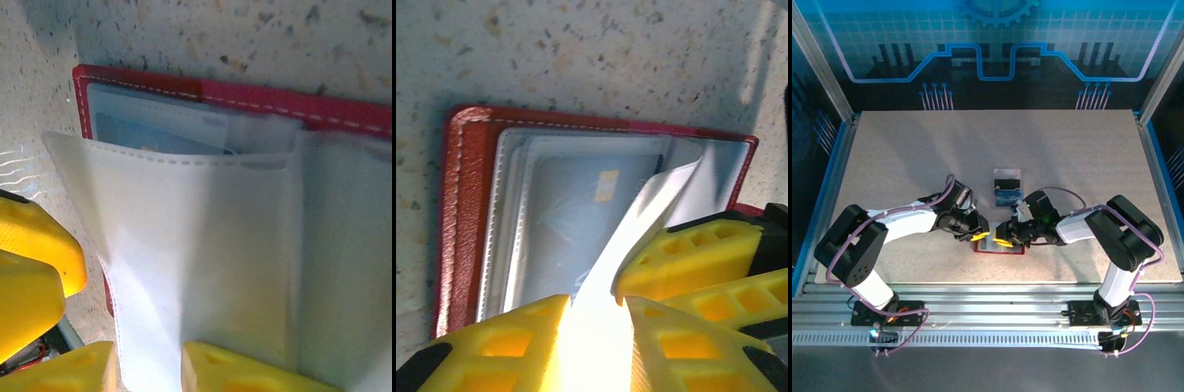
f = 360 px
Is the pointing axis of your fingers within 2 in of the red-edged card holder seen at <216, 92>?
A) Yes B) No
B
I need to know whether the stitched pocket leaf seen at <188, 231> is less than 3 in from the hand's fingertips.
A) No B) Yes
B
